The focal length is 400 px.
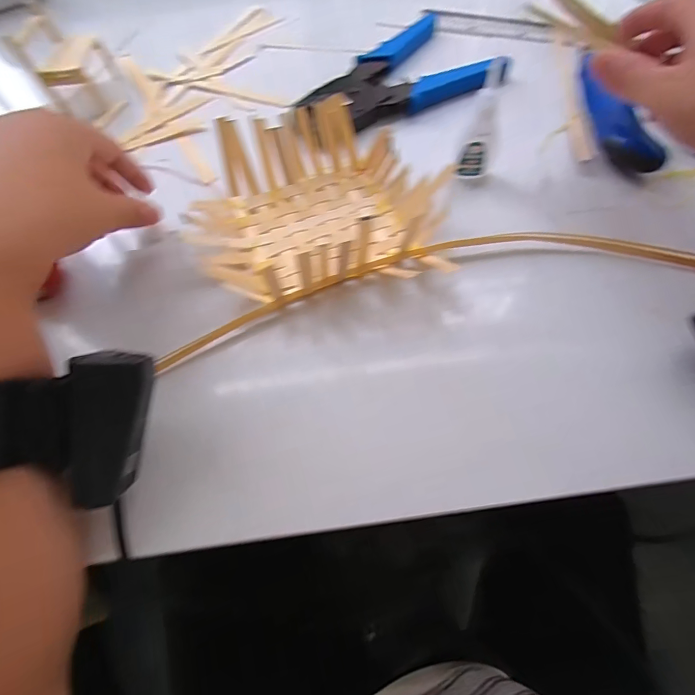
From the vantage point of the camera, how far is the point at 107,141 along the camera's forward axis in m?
0.245

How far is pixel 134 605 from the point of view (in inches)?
36.43

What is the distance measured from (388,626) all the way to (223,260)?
47.9 centimetres

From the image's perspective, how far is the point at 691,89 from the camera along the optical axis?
0.762 ft

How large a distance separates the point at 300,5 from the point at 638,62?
0.334m

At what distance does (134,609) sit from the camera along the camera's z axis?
36.32 inches

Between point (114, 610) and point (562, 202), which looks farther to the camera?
point (114, 610)

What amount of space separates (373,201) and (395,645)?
50.3 cm

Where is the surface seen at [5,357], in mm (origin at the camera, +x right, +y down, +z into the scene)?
(-143, 4, 169)

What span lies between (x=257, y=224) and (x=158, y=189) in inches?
3.38

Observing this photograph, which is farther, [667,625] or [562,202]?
[667,625]

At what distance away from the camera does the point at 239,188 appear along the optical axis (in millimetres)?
304

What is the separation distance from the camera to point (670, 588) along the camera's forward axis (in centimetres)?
40.4

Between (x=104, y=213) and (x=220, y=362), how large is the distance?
0.104m

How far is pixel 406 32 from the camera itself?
1.246ft

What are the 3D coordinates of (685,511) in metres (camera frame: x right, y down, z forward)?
(0.331, 0.160, 0.395)

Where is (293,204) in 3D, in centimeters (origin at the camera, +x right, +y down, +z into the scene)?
(-4.1, -10.9, 30.8)

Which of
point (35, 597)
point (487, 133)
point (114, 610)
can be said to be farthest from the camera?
point (114, 610)

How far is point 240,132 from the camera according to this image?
0.952ft

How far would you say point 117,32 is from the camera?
42.4 cm

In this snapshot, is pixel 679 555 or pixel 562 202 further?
pixel 679 555

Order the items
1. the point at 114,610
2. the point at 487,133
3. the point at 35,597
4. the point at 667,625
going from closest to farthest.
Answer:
the point at 35,597, the point at 487,133, the point at 667,625, the point at 114,610

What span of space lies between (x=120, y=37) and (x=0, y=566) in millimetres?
491
